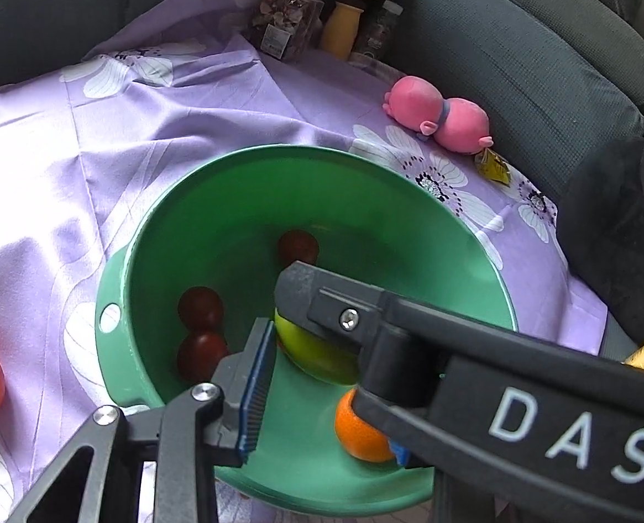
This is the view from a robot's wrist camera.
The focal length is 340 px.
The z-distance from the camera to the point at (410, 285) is 24.2 centimetres.
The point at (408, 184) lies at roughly 22.1 centimetres from the camera.
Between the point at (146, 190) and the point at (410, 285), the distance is 21.9 centimetres.
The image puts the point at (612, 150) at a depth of 37.7 centimetres.
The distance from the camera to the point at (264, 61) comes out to 45.4 centimetres.
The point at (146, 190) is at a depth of 24.4 centimetres.
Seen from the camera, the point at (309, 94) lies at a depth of 43.1 centimetres.
